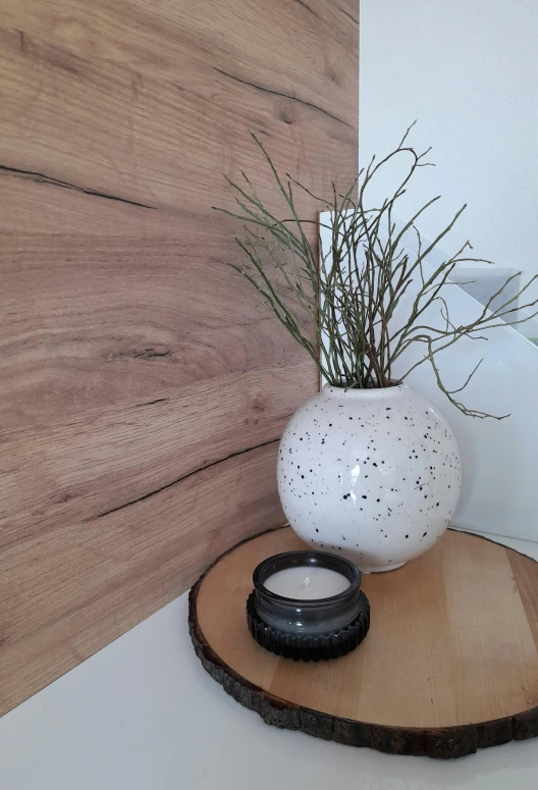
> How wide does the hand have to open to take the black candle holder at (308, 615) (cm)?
Looks like 9.4 centimeters.
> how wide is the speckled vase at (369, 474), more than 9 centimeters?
yes
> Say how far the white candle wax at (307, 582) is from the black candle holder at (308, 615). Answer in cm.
I get 5.4 centimeters.
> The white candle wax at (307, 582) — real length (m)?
Looks like 0.069 meters.
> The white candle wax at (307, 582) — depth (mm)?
It's 705 millimeters away.
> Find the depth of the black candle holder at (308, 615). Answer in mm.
Approximately 652 millimeters.
